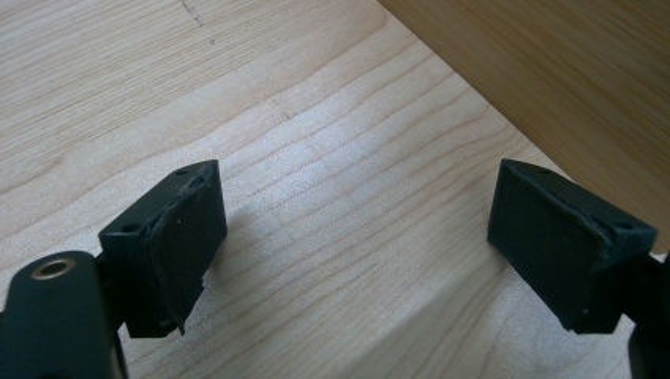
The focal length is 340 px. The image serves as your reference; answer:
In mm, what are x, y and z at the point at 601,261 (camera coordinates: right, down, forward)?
(48, 13, 61)

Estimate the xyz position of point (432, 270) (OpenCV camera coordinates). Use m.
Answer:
(0.027, 0.023, 0.096)

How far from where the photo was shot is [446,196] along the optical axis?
0.347 feet

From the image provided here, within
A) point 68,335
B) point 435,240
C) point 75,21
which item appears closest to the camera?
point 68,335

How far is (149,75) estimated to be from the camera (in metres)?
0.125

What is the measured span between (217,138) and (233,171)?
0.014 meters

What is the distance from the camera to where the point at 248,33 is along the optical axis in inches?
5.26

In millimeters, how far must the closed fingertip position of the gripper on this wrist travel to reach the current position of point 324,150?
12

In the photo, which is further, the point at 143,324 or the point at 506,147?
the point at 506,147

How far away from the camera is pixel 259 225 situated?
102 mm

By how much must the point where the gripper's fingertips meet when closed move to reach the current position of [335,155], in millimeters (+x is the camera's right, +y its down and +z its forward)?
(-5, -6, 4)

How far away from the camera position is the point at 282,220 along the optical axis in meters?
0.102

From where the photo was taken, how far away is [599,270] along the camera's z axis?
62 millimetres

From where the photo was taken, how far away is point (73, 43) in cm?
13.1

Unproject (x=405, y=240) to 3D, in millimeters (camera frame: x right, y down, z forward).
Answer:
(20, 15, 100)

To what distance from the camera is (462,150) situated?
0.113 m

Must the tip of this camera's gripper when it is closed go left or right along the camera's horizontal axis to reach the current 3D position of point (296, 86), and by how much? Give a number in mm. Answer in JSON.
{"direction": "left", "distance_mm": 19}

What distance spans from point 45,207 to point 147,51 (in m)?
0.066

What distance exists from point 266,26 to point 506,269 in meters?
0.122

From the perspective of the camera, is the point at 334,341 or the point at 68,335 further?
the point at 334,341

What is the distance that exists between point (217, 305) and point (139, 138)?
0.205ft

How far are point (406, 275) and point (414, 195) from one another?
25 mm

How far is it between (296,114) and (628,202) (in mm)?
103

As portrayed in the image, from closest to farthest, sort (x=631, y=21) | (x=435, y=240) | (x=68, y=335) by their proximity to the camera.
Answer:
(x=68, y=335) < (x=631, y=21) < (x=435, y=240)

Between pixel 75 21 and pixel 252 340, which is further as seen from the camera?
pixel 75 21

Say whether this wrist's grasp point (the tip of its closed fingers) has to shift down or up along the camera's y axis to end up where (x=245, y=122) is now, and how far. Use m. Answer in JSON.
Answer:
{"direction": "up", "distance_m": 0.018}

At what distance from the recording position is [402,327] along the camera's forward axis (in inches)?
3.55
